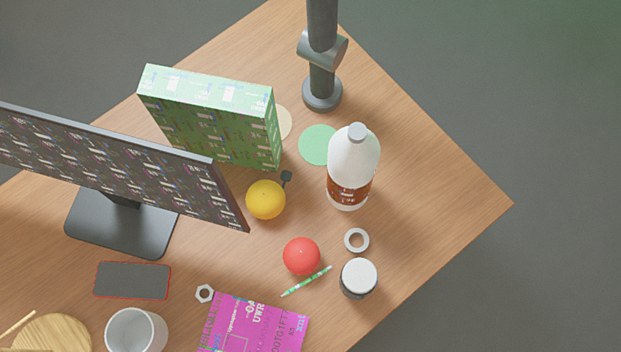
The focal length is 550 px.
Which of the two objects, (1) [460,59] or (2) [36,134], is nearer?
(2) [36,134]

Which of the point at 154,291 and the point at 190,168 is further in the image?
the point at 154,291

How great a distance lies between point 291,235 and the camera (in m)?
1.108

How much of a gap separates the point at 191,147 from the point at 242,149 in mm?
122

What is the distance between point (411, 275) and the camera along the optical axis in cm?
107.9

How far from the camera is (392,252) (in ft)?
3.588

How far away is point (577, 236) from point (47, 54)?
1929 millimetres

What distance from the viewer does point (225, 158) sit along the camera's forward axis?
1.130 metres

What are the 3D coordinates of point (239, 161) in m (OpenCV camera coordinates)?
(-0.146, -0.030, 1.132)

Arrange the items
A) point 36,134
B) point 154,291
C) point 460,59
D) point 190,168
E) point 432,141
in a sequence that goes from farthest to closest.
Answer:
1. point 460,59
2. point 432,141
3. point 154,291
4. point 36,134
5. point 190,168

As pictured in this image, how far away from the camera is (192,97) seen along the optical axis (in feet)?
2.967

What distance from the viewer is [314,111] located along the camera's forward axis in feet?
3.886

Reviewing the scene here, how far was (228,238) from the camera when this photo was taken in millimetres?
1108

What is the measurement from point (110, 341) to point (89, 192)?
322mm

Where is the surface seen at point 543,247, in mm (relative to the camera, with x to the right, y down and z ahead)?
(739, 226, 1733)

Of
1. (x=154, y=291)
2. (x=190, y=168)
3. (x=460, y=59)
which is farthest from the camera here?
(x=460, y=59)

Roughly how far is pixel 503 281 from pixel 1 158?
140.9 cm

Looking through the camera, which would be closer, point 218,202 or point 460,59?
point 218,202

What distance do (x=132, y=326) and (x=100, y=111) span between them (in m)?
1.073

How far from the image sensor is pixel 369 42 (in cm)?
198.2

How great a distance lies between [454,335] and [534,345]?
24.0 cm

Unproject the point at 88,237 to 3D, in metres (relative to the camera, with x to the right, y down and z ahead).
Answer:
(-0.447, 0.123, 1.103)

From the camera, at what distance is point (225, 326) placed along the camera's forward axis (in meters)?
1.042
